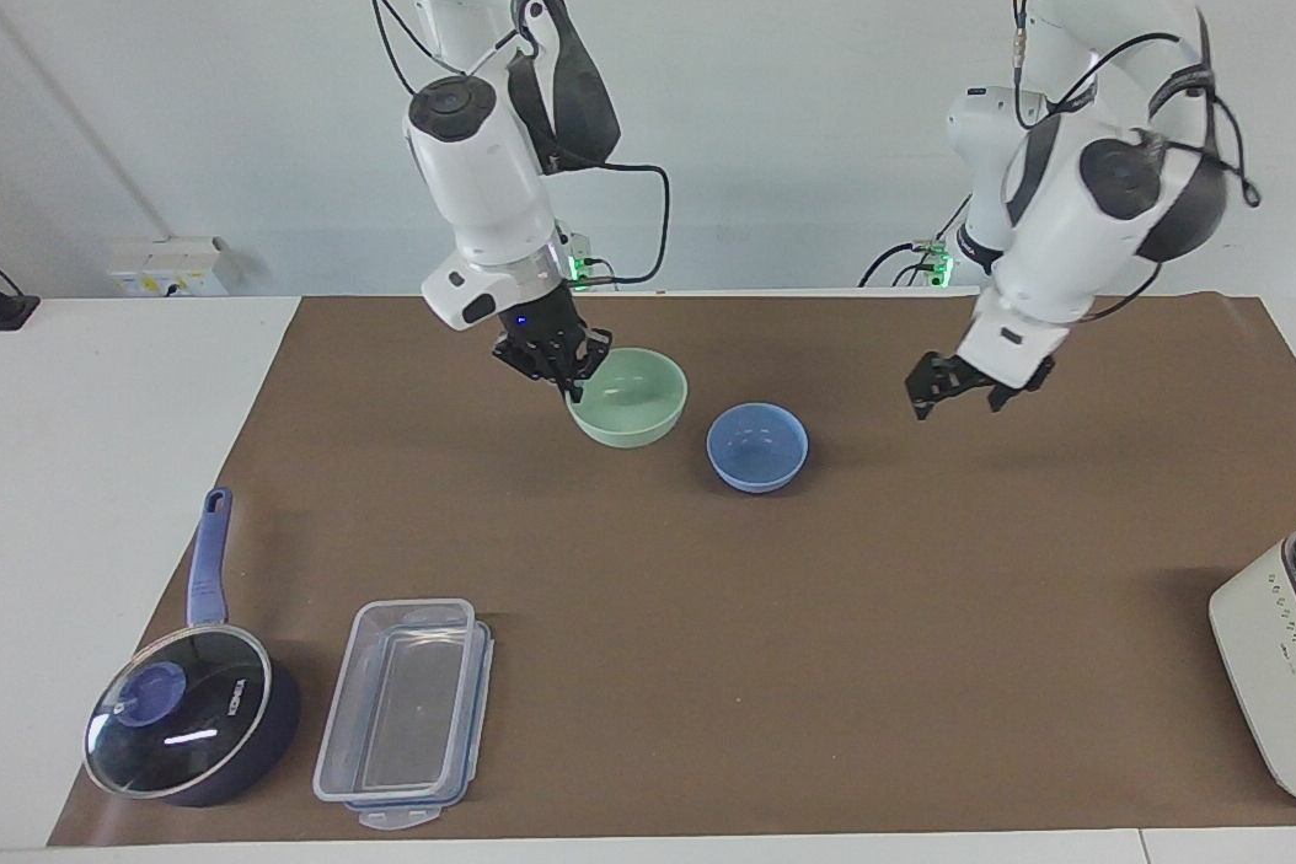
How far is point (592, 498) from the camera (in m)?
1.017
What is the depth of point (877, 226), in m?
1.930
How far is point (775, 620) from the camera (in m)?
0.923
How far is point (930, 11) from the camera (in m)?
1.493
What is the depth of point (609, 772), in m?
0.821
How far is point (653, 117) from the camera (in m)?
1.653
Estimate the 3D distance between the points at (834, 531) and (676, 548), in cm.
20.8
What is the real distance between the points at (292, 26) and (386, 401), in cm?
90.1
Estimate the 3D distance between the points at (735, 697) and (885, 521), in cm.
30.5
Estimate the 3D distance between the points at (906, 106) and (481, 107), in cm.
129.1
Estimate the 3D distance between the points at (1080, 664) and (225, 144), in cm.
196.5
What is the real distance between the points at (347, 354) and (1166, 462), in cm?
122.6
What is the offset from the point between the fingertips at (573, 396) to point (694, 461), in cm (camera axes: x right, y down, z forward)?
12.2, 8.0, 18.5
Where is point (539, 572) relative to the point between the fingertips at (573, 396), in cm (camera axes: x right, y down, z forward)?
-6.4, 21.7, 8.4
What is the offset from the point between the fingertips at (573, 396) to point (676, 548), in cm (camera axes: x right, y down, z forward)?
10.7, 19.1, 10.8
